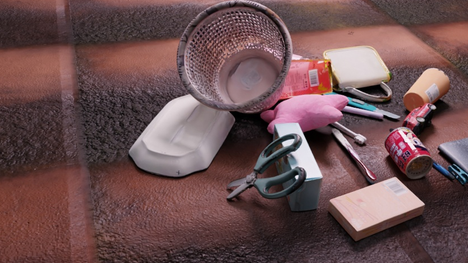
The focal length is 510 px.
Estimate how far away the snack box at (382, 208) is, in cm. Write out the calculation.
Opposite edges: (338, 222), (412, 192)
Real size ≈ 14.3 cm
Apparent size = √((412 - 338)² + (222 - 192)²) = 80 px
Distance from the camera = focal length · real size / apparent size = 510 · 14.3 / 80 = 91.2 cm
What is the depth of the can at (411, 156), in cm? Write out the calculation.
Opposite edges: (392, 129), (426, 175)
Real size ≈ 11.4 cm
Apparent size = √((426 - 392)² + (175 - 129)²) = 57 px
Distance from the camera = focal length · real size / apparent size = 510 · 11.4 / 57 = 102.0 cm
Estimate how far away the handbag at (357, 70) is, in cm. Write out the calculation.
Opposite edges: (332, 74), (391, 74)
Real size ≈ 14.9 cm
Apparent size = 391 - 332 = 59 px
Distance from the camera = focal length · real size / apparent size = 510 · 14.9 / 59 = 128.8 cm
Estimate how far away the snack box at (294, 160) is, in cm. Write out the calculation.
Opposite edges: (282, 123), (312, 210)
Real size ≈ 17.0 cm
Apparent size = √((312 - 282)² + (210 - 123)²) = 92 px
Distance from the camera = focal length · real size / apparent size = 510 · 17.0 / 92 = 94.2 cm
